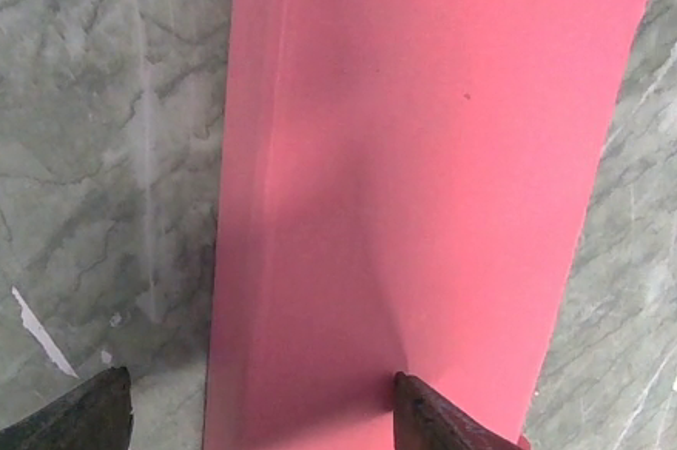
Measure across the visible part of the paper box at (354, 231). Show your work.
Physical span ≈ 8.1 cm
Edges: (217, 223), (576, 246)
Span in the image = √((576 - 217)² + (246 - 223)²) = 360 px
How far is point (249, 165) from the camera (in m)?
0.123
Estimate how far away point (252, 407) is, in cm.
13.8
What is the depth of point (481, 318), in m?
0.150
